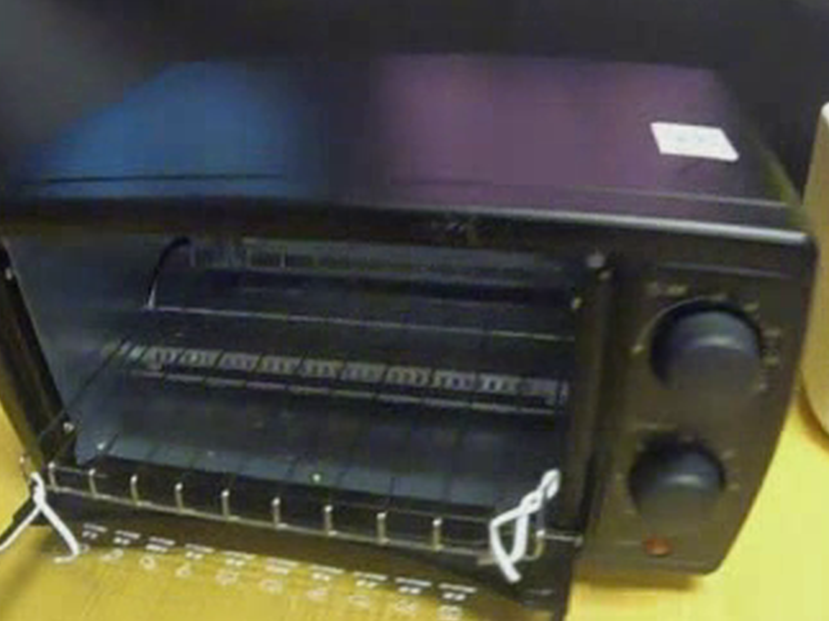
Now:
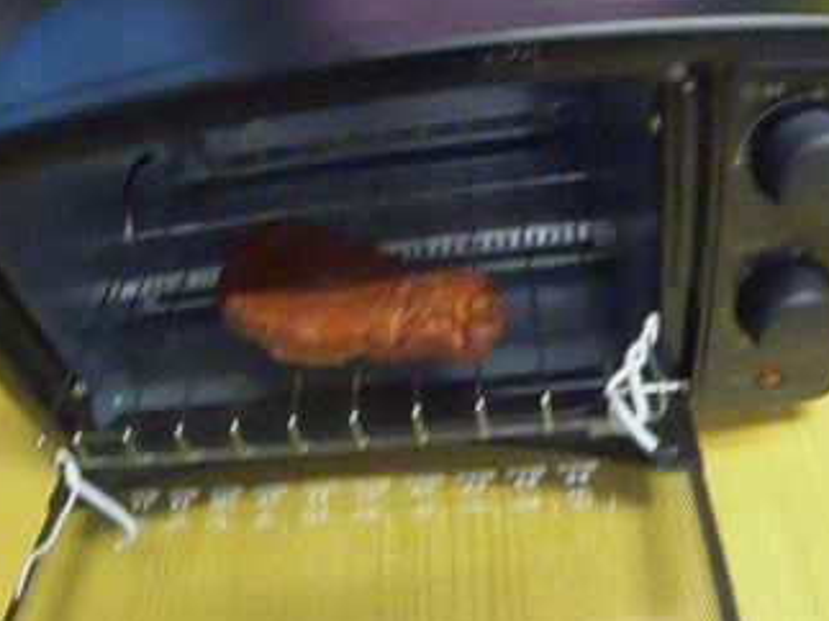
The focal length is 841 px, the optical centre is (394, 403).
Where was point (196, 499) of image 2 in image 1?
[135, 541]
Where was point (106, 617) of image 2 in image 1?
[34, 620]
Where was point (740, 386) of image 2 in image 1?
[629, 549]
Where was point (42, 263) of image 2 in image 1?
[63, 313]
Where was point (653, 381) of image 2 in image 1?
[543, 528]
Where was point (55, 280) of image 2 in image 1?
[71, 330]
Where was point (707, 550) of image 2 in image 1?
out of view
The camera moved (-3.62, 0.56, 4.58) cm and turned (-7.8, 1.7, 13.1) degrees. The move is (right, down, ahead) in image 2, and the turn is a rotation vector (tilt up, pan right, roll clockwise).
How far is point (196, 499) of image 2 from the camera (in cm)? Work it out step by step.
Match in image 1: (135, 541)
Lens distortion: too large to triangulate
Depth: about 35.1 cm
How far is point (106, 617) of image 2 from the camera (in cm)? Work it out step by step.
Match in image 1: (34, 620)
Lens distortion: too large to triangulate
Depth: about 31.6 cm
